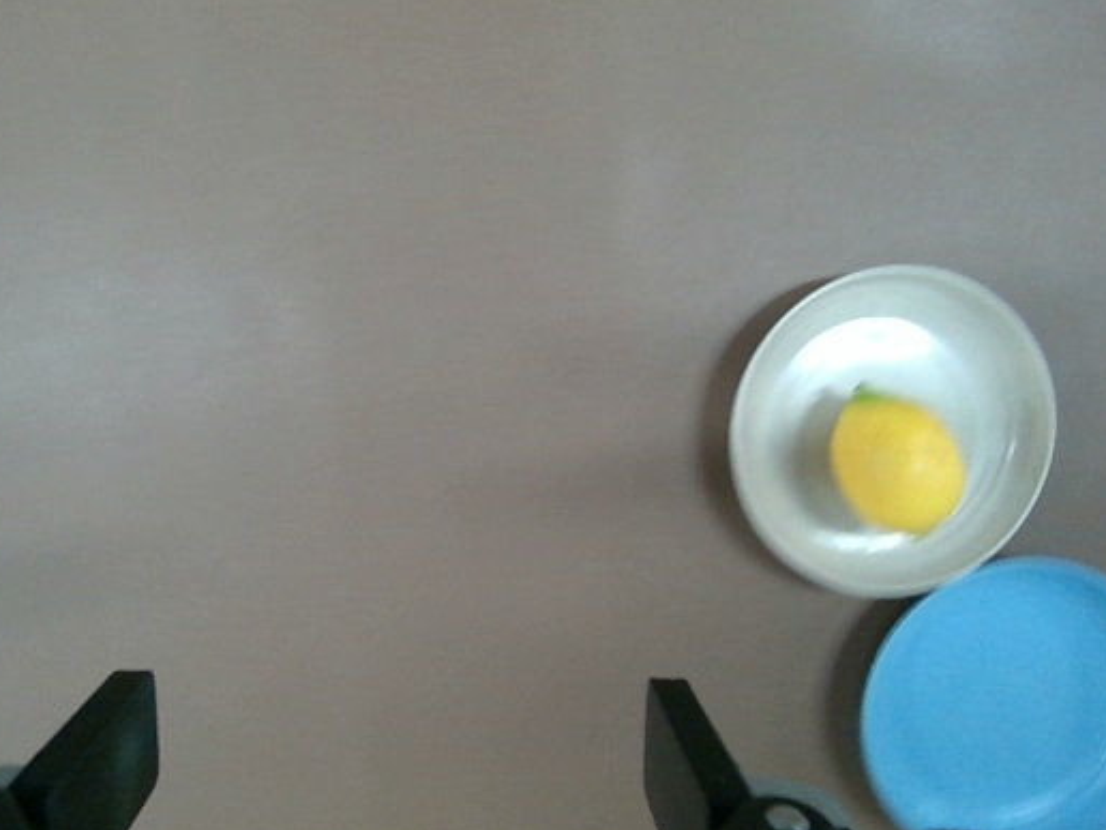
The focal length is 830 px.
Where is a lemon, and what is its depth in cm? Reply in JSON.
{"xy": [897, 464], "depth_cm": 45.9}
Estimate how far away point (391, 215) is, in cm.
50.0
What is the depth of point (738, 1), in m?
0.497
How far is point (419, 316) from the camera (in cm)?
50.5
